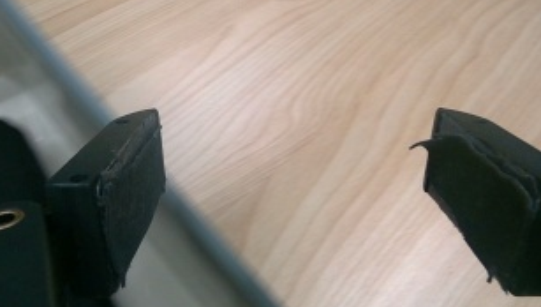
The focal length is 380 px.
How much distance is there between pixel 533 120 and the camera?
0.275 meters

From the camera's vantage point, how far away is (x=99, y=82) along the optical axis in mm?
224

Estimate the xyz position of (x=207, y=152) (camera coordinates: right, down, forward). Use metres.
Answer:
(-0.036, -0.001, 0.219)

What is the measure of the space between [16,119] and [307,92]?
6.67 inches

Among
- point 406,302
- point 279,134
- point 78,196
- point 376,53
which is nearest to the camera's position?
point 78,196

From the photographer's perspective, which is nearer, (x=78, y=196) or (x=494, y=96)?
(x=78, y=196)

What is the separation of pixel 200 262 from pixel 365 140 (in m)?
0.124

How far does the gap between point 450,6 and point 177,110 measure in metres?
0.241

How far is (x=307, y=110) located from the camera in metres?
0.243

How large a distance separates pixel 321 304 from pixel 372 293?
29 mm

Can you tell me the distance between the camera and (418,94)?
265 millimetres

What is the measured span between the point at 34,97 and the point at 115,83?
4.4cm

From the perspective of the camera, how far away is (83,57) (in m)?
0.229

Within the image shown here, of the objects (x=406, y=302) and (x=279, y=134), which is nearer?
(x=406, y=302)

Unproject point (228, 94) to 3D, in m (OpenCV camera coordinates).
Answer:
(-0.026, -0.037, 0.237)

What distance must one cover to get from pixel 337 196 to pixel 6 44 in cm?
21.6

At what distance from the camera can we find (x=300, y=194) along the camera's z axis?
0.219 metres

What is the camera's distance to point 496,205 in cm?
7.8

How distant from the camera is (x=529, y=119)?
275 millimetres

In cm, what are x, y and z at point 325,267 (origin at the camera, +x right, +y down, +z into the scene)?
(2.9, 6.0, 20.5)

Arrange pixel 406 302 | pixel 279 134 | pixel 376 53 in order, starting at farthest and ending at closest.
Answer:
pixel 376 53 → pixel 279 134 → pixel 406 302

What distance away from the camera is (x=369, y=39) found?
0.913 feet
